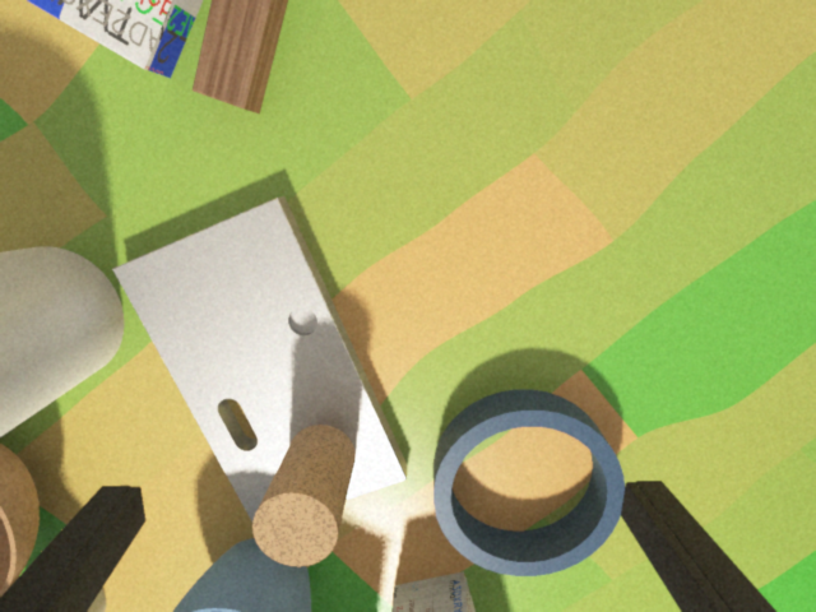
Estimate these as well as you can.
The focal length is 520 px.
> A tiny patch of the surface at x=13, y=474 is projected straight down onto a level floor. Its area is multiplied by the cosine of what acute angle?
68°
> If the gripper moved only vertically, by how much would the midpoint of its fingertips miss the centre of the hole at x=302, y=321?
5 centimeters
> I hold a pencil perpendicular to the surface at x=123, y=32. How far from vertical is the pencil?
0°
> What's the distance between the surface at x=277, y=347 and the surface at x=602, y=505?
18 centimeters
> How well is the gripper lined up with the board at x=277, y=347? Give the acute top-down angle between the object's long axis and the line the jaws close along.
67°
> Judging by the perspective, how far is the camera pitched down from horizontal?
75°
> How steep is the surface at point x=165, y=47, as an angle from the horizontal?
90°
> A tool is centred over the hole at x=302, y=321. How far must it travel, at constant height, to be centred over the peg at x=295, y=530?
7 centimeters
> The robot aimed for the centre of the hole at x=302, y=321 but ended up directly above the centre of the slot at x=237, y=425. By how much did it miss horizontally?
7 centimeters
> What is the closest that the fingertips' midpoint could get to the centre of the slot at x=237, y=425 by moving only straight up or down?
10 centimeters
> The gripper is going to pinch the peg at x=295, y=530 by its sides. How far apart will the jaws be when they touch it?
3 centimeters
